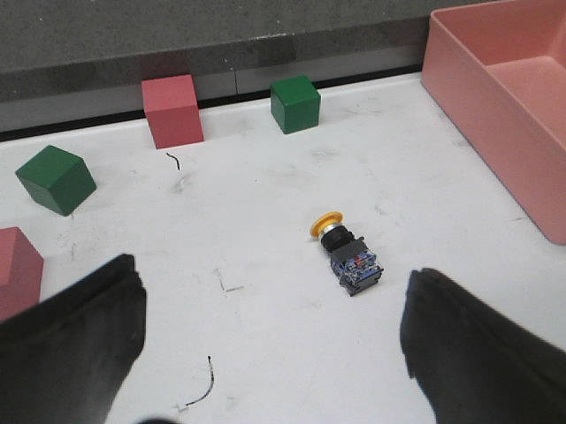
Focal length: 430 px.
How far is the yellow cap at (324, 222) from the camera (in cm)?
43.0
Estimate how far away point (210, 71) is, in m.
0.545
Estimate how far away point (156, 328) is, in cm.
39.1
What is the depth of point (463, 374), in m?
0.088
